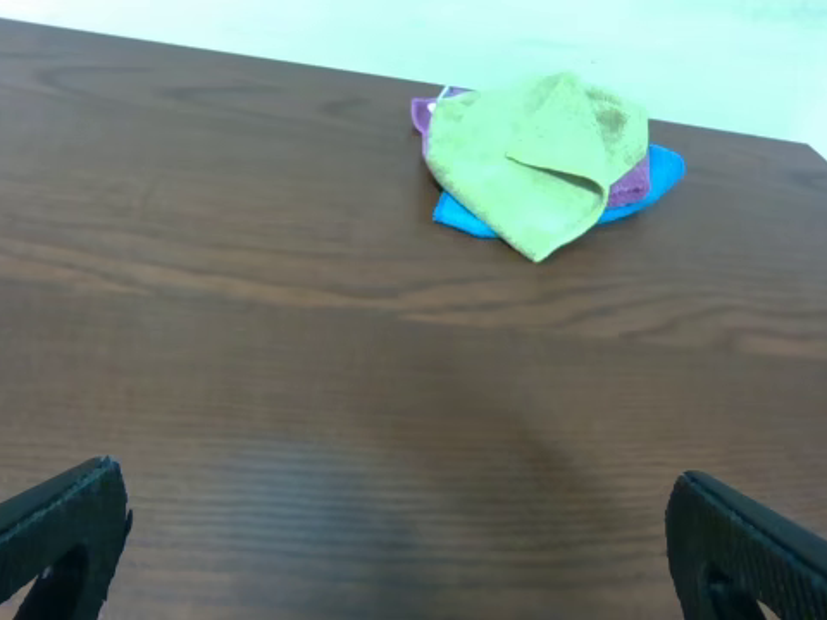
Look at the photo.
- How distant is the cloth @ (538, 143) from the gripper fingertips? (in centimeters) A rough figure will do.
- 36cm
- How distant is the purple towel @ (629, 188) from the gripper fingertips? (in centimeters) A rough figure will do.
- 38cm
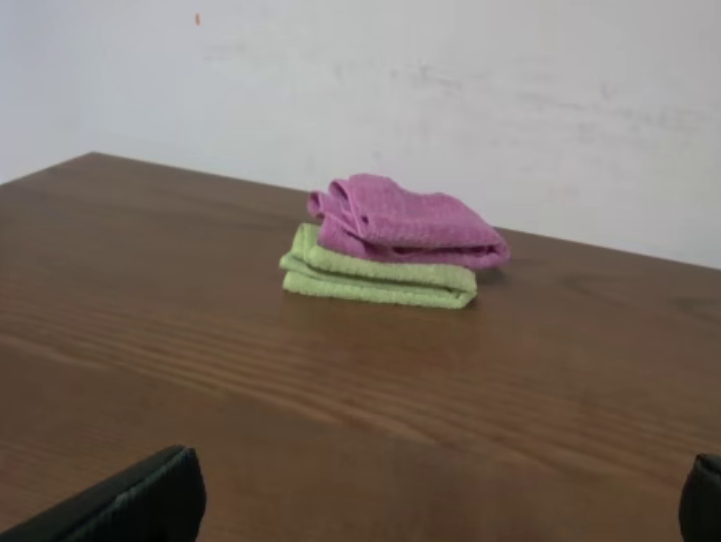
- How distant is the cloth @ (328, 274) from the gripper fingertips? (in centimeters) A rough figure will do.
- 36cm
- How distant is the purple towel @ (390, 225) from the gripper fingertips? (in centimeters) A rough figure will do.
- 34cm
